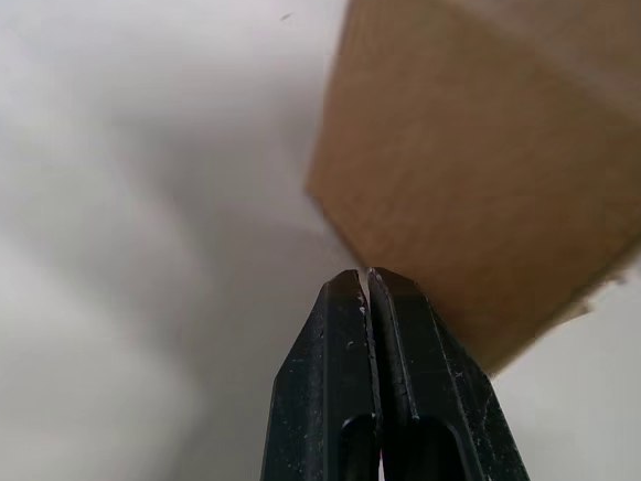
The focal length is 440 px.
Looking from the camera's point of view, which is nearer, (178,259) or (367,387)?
(367,387)

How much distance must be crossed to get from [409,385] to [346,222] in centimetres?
5.1

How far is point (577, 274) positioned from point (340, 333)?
1.43 inches

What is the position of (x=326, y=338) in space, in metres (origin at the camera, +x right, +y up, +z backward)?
(0.001, -0.016, -0.069)

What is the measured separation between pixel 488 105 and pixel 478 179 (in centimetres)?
1.2

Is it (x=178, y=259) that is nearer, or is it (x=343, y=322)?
(x=343, y=322)

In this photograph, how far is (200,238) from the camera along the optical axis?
105mm

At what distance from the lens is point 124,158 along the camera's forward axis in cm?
11.1

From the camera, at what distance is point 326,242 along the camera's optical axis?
0.377 ft

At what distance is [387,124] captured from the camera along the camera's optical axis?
0.084 metres

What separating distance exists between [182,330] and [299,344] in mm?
34

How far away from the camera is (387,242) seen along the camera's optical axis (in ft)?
0.311

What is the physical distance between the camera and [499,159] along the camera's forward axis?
2.65 inches

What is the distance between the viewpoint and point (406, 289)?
0.079 m

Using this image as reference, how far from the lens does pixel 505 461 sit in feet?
0.178

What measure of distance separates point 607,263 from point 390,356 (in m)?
0.034

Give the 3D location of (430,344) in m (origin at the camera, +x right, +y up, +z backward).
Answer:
(0.017, -0.016, -0.066)

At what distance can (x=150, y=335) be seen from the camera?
0.090 m

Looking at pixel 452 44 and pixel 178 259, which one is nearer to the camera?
pixel 452 44

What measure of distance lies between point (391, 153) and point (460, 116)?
1.7 centimetres

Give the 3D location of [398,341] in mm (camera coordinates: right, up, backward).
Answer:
(12, -16, -66)
